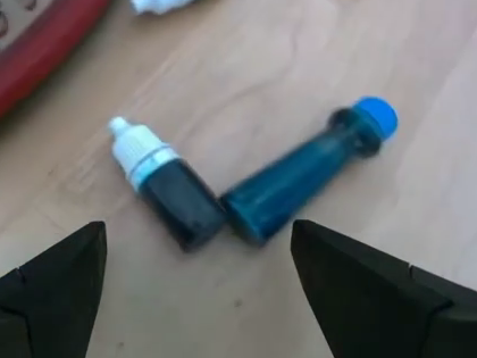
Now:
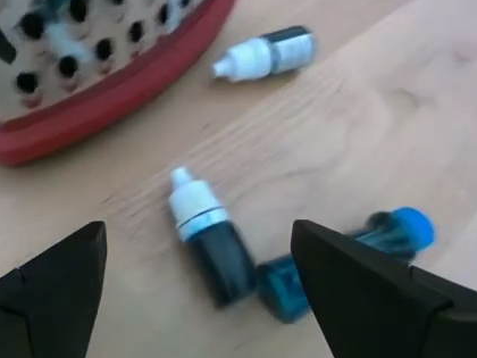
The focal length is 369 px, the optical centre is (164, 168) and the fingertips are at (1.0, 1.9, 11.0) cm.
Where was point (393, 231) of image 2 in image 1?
[353, 126]
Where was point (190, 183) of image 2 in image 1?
[129, 130]
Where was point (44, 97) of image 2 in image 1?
out of view
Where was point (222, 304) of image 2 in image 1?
[186, 244]
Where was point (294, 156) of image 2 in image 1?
[241, 74]
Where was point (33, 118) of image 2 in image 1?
out of view
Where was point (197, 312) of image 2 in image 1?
[168, 260]
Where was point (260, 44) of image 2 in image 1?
out of view
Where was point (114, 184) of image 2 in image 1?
[57, 152]
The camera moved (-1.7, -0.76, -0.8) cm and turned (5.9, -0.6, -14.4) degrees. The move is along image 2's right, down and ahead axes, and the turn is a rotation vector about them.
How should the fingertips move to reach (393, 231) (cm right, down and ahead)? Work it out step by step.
Match in image 1: (353, 126)
Lens distortion: small
Corrected for the turn = (353, 126) rotated by (-5.9, 0.6, 14.4) degrees = (358, 213)
Shift in x = 358 − 393 = -35 px
Pixels from centre = 358 − 164 = 194 px
Depth = (focal length × move right − pixels from centre × move ahead) ÷ shift = (369 × (-1.7) − 194 × (-0.8)) ÷ (-35) = (-627.3 − (-155.2)) ÷ (-35) = -472.1 ÷ (-35) = 13.5 cm
Right of the camera = (x − centre x) × depth ÷ focal length = (393 − 164) × 13.5 ÷ 369 = 8.4 cm
Down from the camera = (y − centre y) × depth ÷ focal length = (231 − 168) × 13.5 ÷ 369 = 2.3 cm
From the fingertips = (right, down, depth) − fingertips = (8.4, 2.3, 13.5) − (1.0, 1.9, 11.0) = (7.4, 0.4, 2.5) cm
Would closing now pinch that exact spot? no
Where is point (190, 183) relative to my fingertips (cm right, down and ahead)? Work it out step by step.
Match in image 1: (129, 130)
Lens distortion: small
Corrected for the turn = (129, 130) rotated by (-5.9, 0.6, 14.4) degrees = (139, 161)
Shift in x = 139 − 190 = -51 px
Pixels from centre = 139 − 164 = -25 px
Depth = (focal length × move right − pixels from centre × move ahead) ÷ shift = (369 × (-1.7) − (-25) × (-0.8)) ÷ (-51) = (-627.3 − 20) ÷ (-51) = -647.3 ÷ (-51) = 12.7 cm
Right of the camera = (x − centre x) × depth ÷ focal length = (190 − 164) × 12.7 ÷ 369 = 0.9 cm
Down from the camera = (y − centre y) × depth ÷ focal length = (183 − 168) × 12.7 ÷ 369 = 0.5 cm
From the fingertips = (right, down, depth) − fingertips = (0.9, 0.5, 12.7) − (1.0, 1.9, 11.0) = (-0.1, -1.4, 1.7) cm
Would closing now pinch that exact spot? no
